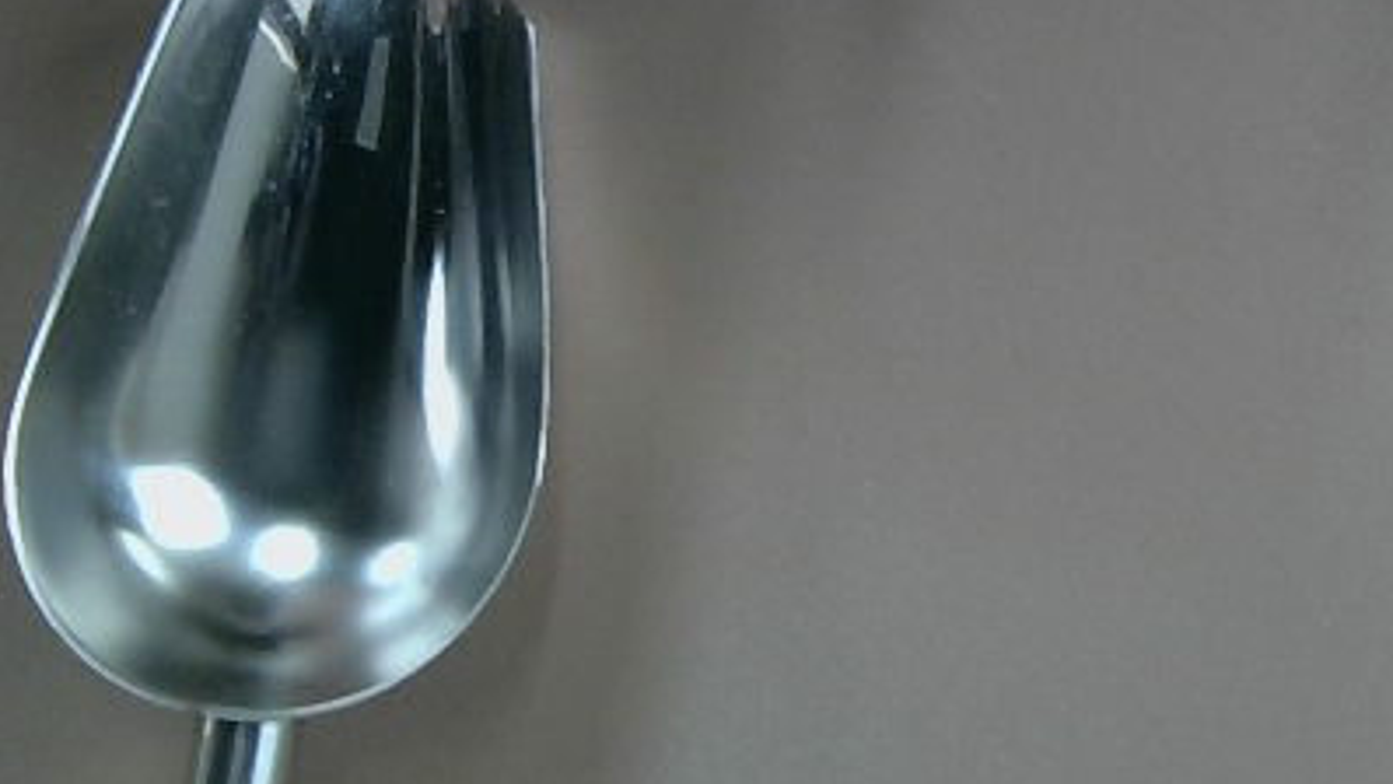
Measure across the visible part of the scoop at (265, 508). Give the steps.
Real size ~ 9.4 cm
Opposite edges: (11, 417), (492, 590)
Size in the image = sqrt((492 - 11)**2 + (590 - 417)**2) = 511 px
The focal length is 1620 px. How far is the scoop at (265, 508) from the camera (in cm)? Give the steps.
Distance from the camera = focal length * real size / size in the image = 1620 * 9.4 / 511 = 29.8 cm
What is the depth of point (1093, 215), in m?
0.332
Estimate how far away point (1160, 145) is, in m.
0.332
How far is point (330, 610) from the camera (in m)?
0.304
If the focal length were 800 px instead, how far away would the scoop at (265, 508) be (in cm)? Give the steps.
Distance from the camera = focal length * real size / size in the image = 800 * 9.4 / 511 = 14.7 cm
